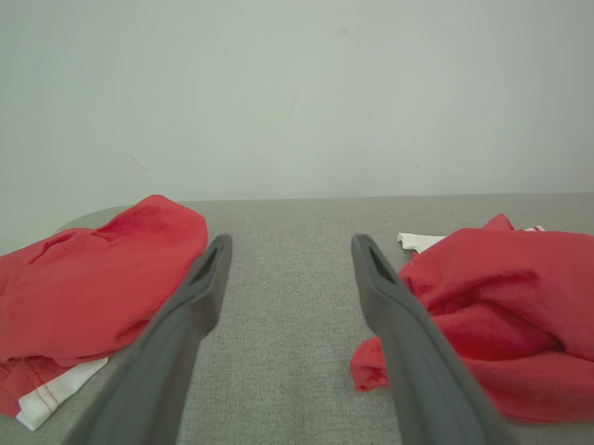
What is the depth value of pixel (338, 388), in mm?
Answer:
199 millimeters
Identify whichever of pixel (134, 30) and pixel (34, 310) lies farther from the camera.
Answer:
pixel (134, 30)
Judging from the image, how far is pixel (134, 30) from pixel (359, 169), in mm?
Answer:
467 millimeters
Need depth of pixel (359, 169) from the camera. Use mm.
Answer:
617 millimeters
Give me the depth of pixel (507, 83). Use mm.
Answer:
565 millimeters
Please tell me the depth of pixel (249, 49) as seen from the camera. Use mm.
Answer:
499 millimeters
